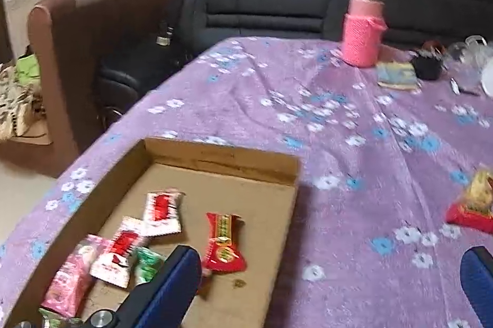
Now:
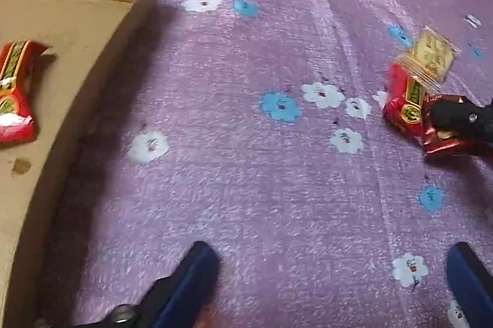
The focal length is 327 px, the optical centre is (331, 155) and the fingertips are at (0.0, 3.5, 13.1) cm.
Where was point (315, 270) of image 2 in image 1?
out of view
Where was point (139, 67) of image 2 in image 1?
[299, 229]
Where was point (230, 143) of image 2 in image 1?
[356, 268]
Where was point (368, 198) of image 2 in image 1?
[434, 291]
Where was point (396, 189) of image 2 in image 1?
[452, 284]
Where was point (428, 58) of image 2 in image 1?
[479, 192]
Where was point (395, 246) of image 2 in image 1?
[450, 315]
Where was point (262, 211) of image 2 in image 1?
[375, 302]
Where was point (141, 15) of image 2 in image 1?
[295, 197]
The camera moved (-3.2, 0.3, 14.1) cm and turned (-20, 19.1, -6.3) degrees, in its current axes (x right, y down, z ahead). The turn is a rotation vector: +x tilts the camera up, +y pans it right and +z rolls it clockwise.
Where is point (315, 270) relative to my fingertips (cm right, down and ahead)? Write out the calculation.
Match in image 1: out of view, so can't triangulate
Depth: about 13.5 cm
Right of the camera: about -0.7 cm
Down from the camera: about 5.0 cm
From the fingertips = (right, down, depth) - fingertips = (-0.7, 5.0, 13.5) - (0.0, 3.5, 13.1) = (-0.7, 1.5, 0.4) cm
If I closed now, would that point be between the fingertips? maybe
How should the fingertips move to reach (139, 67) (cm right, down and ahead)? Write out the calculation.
Match in image 1: (299, 229)
Lens distortion: too large to triangulate
Depth: about 15.3 cm
Right of the camera: about -10.6 cm
Down from the camera: about -4.8 cm
From the fingertips = (right, down, depth) - fingertips = (-10.6, -4.8, 15.3) - (0.0, 3.5, 13.1) = (-10.6, -8.3, 2.2) cm
If I closed now, would that point be between the fingertips? no
